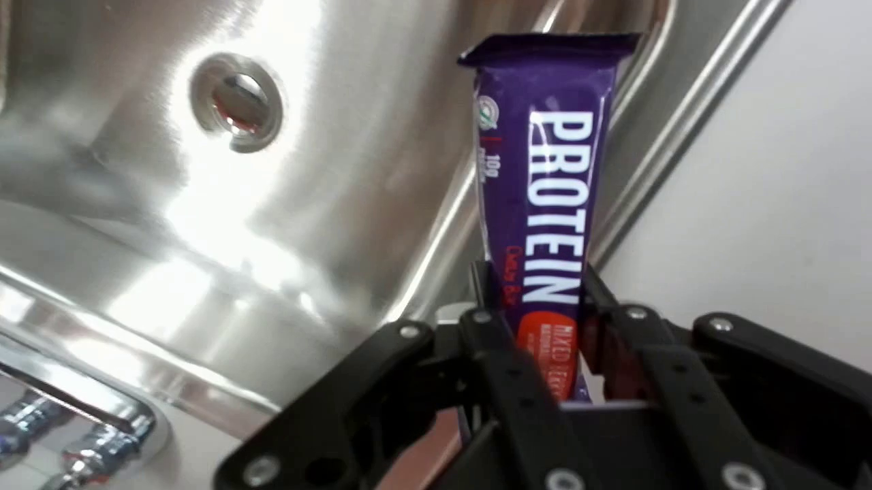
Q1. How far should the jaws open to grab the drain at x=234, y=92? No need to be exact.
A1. 7 cm

